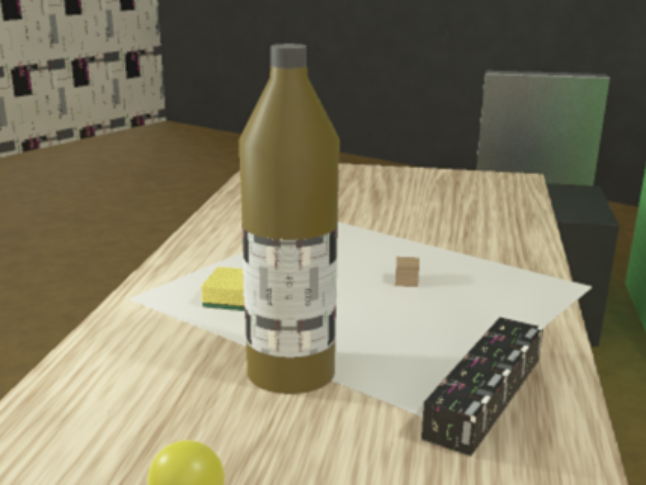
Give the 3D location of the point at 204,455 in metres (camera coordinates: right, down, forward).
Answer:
(-0.086, 0.154, 0.562)

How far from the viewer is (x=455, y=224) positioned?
1208 mm

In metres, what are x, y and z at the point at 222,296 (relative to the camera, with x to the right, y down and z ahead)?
(-0.116, 0.063, 0.909)

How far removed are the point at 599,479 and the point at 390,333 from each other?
29.4 centimetres

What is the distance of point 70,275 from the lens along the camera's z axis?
105.97 inches

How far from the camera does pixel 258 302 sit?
2.357 ft

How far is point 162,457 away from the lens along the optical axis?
22.09 inches

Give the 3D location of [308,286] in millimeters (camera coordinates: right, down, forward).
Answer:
(-13, 39, 706)

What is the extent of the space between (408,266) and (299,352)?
0.938ft

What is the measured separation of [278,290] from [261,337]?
0.054 meters

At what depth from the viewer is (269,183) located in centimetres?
67.2

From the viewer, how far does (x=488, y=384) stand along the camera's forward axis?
26.95 inches

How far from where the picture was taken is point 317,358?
2.420 ft

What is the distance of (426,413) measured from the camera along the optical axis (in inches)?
26.02

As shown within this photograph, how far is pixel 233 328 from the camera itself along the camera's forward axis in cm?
86.9

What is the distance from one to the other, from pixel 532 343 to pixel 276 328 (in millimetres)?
248
